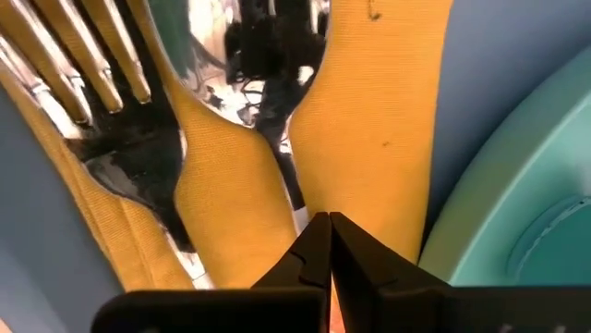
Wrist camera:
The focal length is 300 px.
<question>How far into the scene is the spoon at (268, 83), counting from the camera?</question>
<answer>0.082 m</answer>
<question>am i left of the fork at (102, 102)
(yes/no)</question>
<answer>no</answer>
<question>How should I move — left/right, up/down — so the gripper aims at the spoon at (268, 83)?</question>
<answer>left: 0.018 m; up: 0.050 m</answer>
